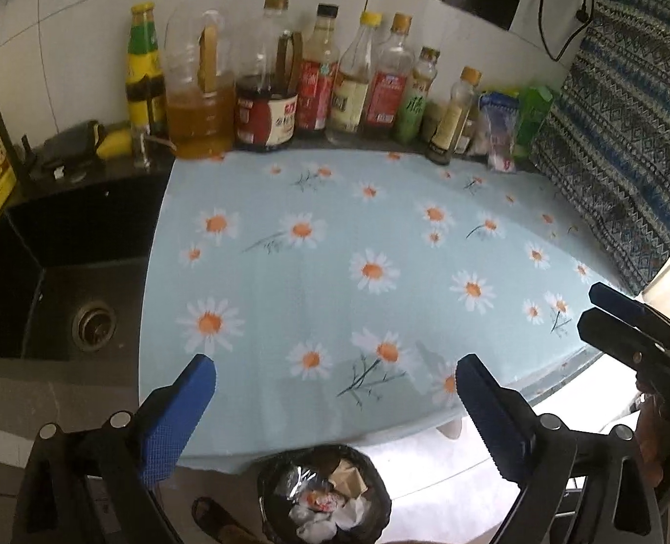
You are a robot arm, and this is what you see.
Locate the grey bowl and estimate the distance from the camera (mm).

I can't see the grey bowl here.

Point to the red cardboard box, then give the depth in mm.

I can't find the red cardboard box in this picture.

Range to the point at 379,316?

306 mm

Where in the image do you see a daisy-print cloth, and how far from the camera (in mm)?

360,266, 342 mm

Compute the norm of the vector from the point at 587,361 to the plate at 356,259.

I don't see a plate.

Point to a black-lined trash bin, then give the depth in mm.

324,501, 469 mm

